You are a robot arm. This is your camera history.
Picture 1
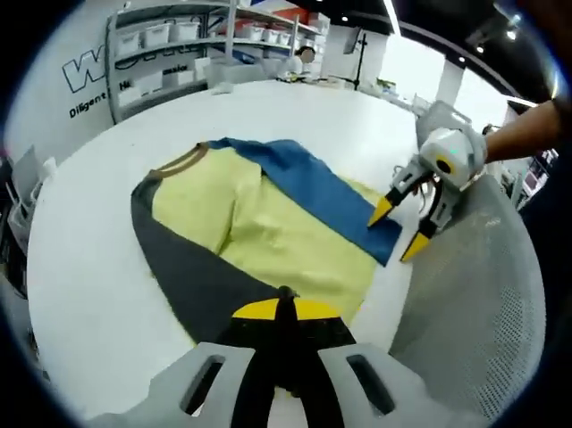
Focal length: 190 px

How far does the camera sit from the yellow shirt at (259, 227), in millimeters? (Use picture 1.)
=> 222
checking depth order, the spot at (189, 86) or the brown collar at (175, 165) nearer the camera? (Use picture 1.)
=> brown collar at (175, 165)
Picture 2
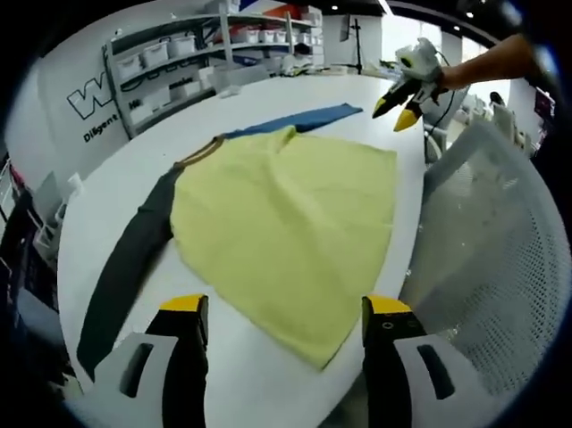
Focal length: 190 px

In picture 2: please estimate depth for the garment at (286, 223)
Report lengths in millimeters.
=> 229
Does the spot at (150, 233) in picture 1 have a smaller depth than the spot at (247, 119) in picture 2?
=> Yes
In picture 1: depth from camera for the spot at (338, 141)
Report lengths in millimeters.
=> 471
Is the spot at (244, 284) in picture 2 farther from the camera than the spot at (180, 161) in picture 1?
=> No
